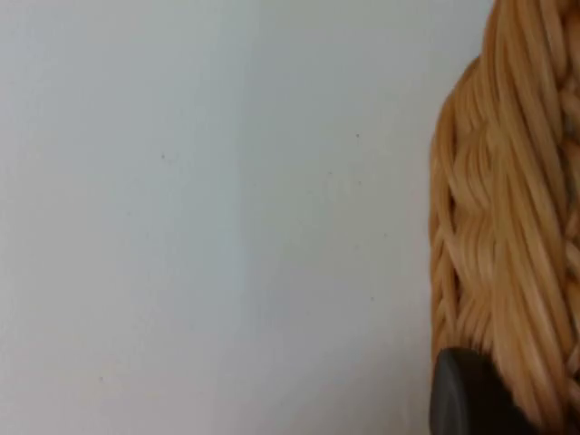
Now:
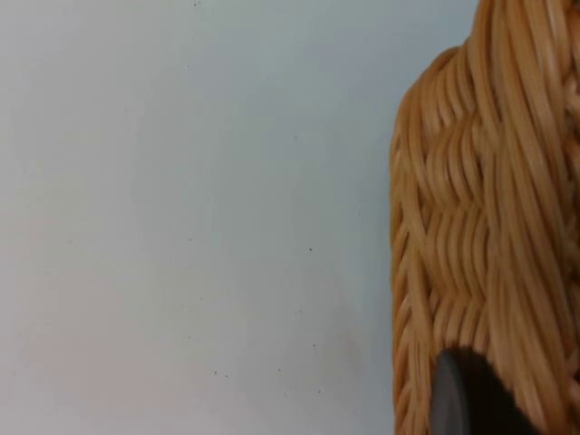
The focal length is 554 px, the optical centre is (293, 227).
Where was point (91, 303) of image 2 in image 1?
[219, 246]
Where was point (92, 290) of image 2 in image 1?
[218, 225]
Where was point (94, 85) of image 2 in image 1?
out of view
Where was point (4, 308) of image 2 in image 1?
[81, 265]
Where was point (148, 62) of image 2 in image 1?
out of view
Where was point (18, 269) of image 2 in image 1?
[95, 199]
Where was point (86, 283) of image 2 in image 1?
[207, 214]
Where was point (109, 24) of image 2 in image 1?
out of view
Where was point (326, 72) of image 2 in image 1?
out of view
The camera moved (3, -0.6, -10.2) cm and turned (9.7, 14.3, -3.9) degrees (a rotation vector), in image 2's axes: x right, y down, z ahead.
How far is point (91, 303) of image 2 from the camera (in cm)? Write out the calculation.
Match in image 1: (219, 246)
Lens distortion: small
Corrected for the turn = (219, 246) rotated by (-9.7, -14.3, 3.9) degrees = (62, 336)
Disparity in y = 336 − 303 = 33 px
Pixels from centre = 336 − 227 = 109 px
Depth = (focal length × move down − pixels from centre × move ahead) / disparity = (554 × (-0.6) − 109 × (-10.2)) / 33 = (-332.4 − (-1111.8)) / 33 = 779.4 / 33 = 23.6 cm
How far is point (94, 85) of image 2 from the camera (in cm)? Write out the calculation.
Match in image 1: out of view, so can't triangulate
Depth ≈ 24.4 cm
